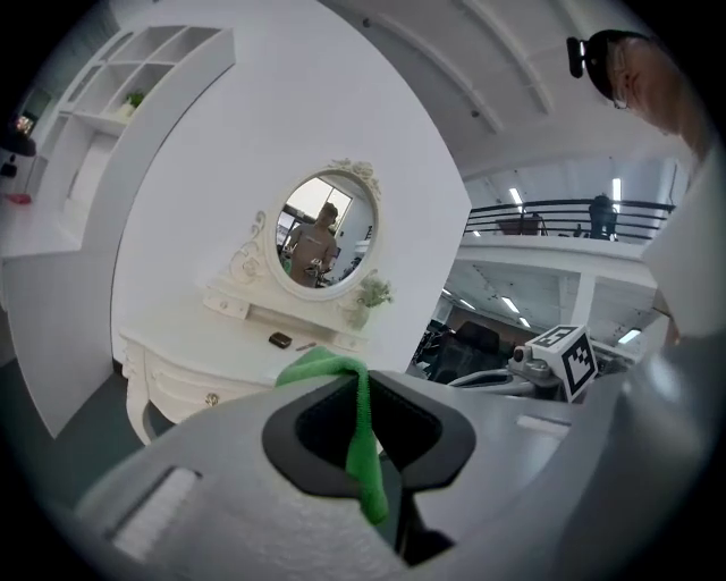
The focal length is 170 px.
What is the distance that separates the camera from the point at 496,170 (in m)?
2.849

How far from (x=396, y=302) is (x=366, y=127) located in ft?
3.371

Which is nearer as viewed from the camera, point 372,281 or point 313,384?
point 313,384

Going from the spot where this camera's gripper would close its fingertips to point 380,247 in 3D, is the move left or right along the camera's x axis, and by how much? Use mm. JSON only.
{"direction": "right", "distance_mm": 99}

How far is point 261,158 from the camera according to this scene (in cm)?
58.7

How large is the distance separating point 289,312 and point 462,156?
226.83 inches

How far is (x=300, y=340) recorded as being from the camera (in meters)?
0.646

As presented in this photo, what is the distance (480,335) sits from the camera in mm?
1178

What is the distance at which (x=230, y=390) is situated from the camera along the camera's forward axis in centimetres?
35.1

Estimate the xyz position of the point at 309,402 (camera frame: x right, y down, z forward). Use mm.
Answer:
(-23, 51, 66)

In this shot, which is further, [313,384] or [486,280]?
[486,280]

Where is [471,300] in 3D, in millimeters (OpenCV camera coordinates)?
(3940, 487, 5458)

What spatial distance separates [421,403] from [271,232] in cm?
79.0

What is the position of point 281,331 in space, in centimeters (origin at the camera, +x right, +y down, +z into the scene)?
(-31.6, 18.3, 64.0)

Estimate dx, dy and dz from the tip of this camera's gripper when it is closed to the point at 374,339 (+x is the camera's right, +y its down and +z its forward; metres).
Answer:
(0.078, 0.269, 0.891)

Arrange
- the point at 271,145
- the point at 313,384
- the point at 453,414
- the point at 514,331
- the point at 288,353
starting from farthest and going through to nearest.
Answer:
the point at 514,331
the point at 271,145
the point at 288,353
the point at 313,384
the point at 453,414

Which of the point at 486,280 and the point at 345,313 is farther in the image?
the point at 486,280

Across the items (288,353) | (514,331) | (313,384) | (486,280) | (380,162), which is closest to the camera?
(313,384)

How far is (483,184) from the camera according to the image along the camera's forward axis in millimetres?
3728

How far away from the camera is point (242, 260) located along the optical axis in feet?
2.105

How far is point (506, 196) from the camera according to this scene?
11.936ft

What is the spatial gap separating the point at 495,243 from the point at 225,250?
372.2 centimetres

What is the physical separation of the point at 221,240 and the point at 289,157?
474 millimetres

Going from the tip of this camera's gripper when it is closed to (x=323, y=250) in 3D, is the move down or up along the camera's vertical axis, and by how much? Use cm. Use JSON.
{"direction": "up", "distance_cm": 23.3}

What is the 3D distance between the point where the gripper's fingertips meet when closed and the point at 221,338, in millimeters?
521

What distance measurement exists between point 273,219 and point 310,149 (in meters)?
0.381

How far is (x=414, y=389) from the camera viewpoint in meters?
0.079
